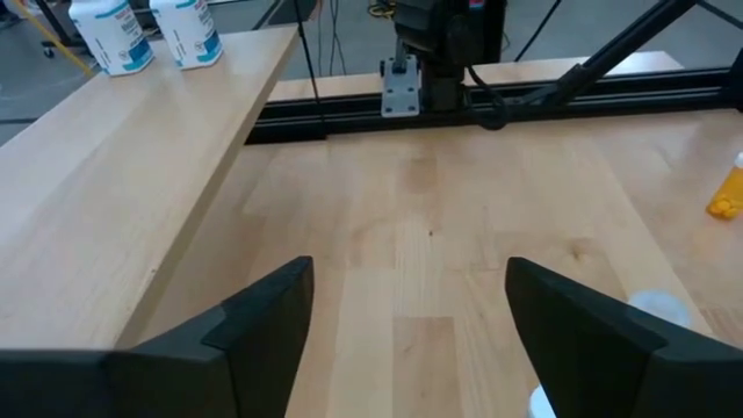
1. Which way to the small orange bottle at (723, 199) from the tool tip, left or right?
right
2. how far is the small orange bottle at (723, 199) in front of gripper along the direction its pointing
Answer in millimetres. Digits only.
222
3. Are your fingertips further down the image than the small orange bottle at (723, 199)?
yes
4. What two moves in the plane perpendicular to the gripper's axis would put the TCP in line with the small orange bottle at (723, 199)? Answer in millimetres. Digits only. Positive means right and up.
302, -47
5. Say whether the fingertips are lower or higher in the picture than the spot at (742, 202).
lower
